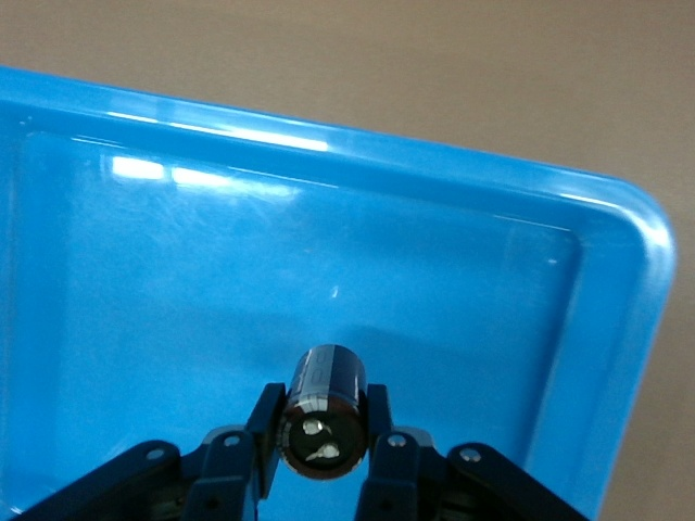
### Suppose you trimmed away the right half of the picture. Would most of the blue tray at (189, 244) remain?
yes

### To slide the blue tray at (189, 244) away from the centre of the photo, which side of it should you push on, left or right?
right

